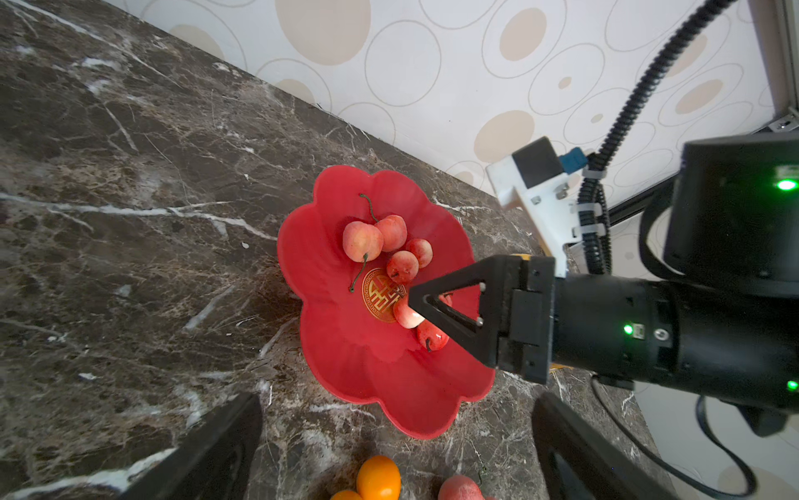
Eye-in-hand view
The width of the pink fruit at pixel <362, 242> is forty-one millimetres.
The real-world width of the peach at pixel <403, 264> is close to thirty-five millimetres.
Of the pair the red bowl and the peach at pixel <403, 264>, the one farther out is the peach.
